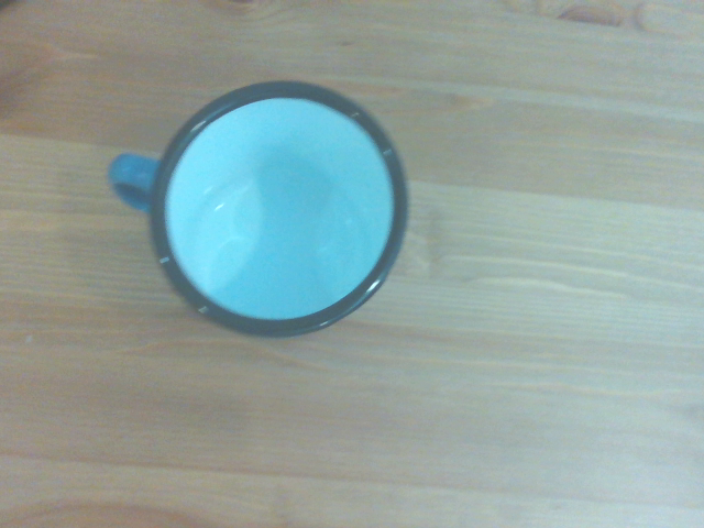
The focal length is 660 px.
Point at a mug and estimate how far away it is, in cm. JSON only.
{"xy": [275, 200], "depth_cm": 30.9}
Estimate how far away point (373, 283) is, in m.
0.251
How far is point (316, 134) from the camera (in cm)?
26.7
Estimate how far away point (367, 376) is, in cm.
30.7
